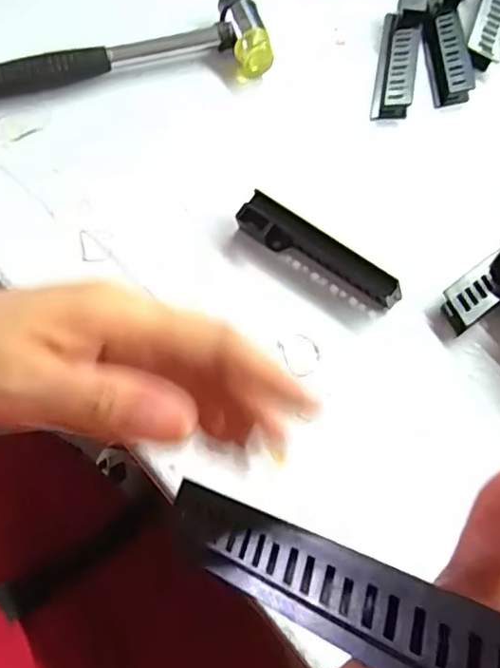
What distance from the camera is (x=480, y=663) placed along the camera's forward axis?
11.8cm

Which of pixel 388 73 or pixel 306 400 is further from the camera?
pixel 388 73

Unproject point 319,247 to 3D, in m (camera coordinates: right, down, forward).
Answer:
(0.037, -0.046, 0.319)

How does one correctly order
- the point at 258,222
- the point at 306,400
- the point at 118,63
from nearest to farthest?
1. the point at 306,400
2. the point at 258,222
3. the point at 118,63

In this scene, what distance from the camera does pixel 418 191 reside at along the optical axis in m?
0.40

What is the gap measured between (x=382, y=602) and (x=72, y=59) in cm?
35.6

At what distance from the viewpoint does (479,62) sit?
39.8 centimetres

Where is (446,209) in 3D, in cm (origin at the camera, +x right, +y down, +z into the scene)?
(12.9, -8.2, 39.6)

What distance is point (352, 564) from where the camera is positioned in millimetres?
148

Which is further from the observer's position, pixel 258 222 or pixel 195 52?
pixel 195 52

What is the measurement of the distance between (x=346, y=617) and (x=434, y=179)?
321 mm

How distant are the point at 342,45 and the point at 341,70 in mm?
20

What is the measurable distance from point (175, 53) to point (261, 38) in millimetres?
56

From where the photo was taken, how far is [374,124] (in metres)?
0.38

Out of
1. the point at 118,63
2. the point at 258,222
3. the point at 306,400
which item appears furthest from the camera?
the point at 118,63

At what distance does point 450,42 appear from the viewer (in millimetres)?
396

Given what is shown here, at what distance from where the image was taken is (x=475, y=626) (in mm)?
123

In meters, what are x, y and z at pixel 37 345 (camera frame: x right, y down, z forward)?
(-0.070, 0.004, 0.182)

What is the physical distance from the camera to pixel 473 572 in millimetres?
135

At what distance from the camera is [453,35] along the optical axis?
0.40 m

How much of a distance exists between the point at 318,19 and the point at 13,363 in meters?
0.34

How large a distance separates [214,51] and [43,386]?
29.3 cm
